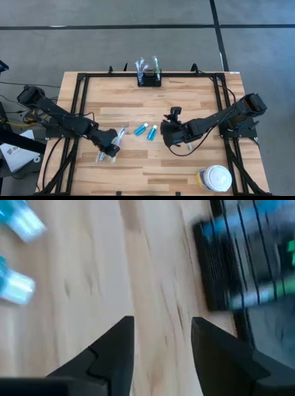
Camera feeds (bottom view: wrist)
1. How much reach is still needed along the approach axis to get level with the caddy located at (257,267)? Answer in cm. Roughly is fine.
Approximately 28 centimetres
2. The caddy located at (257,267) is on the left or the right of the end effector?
Right
